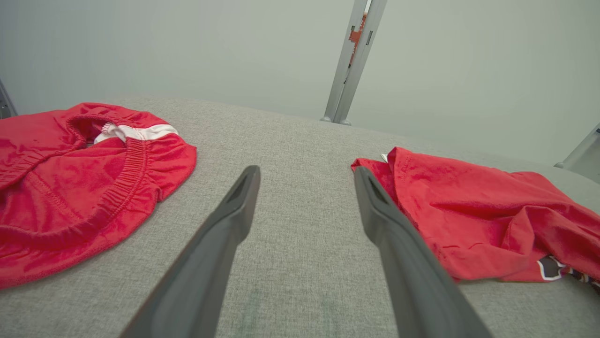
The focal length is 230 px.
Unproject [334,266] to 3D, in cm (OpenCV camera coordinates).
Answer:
(2.7, 8.2, 17.7)

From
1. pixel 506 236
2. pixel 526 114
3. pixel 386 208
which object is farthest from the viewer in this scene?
pixel 526 114

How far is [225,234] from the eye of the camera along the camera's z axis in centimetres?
7.0

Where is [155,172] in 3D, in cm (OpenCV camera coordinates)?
(-13.2, 1.1, 20.7)

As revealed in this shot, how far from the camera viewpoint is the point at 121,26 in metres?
0.55

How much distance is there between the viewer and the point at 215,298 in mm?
62

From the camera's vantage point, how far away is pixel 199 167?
9.31 inches

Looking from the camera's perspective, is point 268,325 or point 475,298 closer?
point 268,325

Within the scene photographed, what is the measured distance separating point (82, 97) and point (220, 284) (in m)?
0.88

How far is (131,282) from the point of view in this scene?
0.468ft

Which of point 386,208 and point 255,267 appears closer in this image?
point 386,208

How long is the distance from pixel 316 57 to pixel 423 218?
545mm

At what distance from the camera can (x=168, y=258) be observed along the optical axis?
15.9 cm

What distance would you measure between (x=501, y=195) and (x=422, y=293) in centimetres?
27.3

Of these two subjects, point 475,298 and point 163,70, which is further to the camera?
point 163,70

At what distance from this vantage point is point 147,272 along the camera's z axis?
0.15 metres

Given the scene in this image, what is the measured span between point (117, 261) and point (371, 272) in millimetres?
184

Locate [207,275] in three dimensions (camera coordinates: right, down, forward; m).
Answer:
(-0.025, 0.030, 0.061)

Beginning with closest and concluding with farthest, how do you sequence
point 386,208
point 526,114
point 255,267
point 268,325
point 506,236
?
point 386,208 → point 268,325 → point 255,267 → point 506,236 → point 526,114

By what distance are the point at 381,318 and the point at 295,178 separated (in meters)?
0.14

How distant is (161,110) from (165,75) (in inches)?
15.18

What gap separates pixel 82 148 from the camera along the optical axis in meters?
0.22

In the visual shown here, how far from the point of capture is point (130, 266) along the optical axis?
15.0cm
